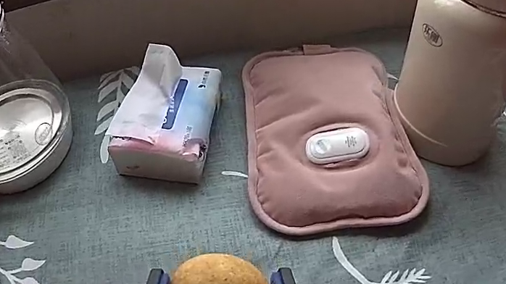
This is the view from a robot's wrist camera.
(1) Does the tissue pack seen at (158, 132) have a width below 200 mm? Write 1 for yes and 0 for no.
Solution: 1
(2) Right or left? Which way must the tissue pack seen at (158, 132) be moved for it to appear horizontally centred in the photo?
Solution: right
